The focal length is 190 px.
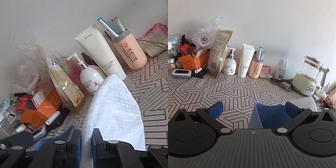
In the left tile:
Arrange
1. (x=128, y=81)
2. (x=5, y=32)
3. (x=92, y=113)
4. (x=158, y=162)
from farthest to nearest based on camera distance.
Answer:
(x=5, y=32) → (x=128, y=81) → (x=92, y=113) → (x=158, y=162)

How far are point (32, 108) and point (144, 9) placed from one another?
47.4 centimetres

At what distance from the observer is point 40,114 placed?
60.1cm

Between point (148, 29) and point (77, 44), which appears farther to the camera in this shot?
point (77, 44)

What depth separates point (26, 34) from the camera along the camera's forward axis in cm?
72.8

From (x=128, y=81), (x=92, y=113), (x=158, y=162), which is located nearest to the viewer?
(x=158, y=162)

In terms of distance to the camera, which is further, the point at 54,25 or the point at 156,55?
the point at 54,25

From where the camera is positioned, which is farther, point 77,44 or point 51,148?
point 77,44

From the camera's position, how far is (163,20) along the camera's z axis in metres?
0.551

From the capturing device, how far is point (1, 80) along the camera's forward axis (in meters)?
0.876

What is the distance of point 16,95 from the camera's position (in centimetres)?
75.9

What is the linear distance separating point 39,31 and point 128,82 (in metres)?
0.397

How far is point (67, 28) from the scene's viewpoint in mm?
667

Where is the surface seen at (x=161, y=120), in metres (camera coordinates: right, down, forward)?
(0.124, 0.058, 0.287)

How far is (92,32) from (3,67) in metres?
0.502

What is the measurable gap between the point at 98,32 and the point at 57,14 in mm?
209

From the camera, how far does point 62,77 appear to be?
54.0 centimetres

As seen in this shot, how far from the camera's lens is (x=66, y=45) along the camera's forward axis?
697 mm

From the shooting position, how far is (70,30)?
66.8 centimetres

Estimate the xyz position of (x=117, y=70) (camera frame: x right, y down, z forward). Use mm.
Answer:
(96, -38, 553)

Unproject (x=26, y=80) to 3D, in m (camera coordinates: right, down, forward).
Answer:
(-0.195, -0.011, 0.638)

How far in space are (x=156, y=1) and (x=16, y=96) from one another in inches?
24.73

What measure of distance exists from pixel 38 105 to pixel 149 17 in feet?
1.491
